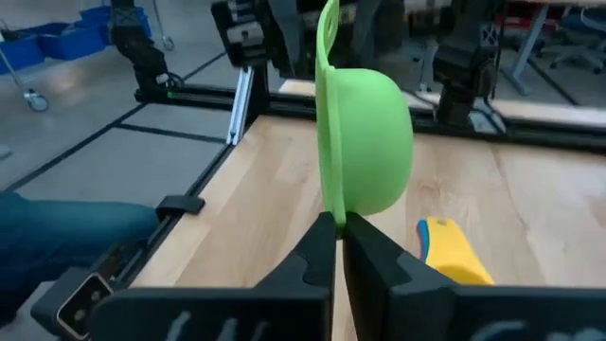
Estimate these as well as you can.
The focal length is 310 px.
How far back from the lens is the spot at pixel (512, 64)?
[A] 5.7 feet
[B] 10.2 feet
B

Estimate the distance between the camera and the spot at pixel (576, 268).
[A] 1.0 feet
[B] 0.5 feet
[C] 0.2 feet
A

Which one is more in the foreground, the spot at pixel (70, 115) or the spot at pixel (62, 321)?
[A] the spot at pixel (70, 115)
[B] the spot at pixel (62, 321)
B

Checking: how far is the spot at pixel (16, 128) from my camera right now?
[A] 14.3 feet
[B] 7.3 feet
B

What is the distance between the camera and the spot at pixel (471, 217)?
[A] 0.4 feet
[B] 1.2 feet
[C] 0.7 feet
B

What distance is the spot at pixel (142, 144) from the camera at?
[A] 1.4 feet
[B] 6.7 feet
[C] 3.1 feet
B

